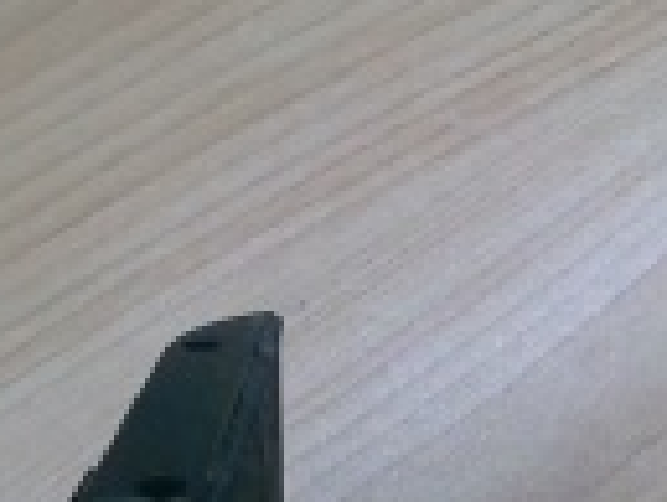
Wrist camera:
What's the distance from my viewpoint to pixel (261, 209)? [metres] 0.182 m.
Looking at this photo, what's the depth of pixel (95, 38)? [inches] 8.2 in.
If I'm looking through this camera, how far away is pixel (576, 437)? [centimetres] 15.4 cm.
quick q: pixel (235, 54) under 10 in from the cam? Yes.
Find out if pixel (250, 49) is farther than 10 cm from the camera Yes.
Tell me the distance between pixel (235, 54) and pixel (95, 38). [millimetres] 26 mm.
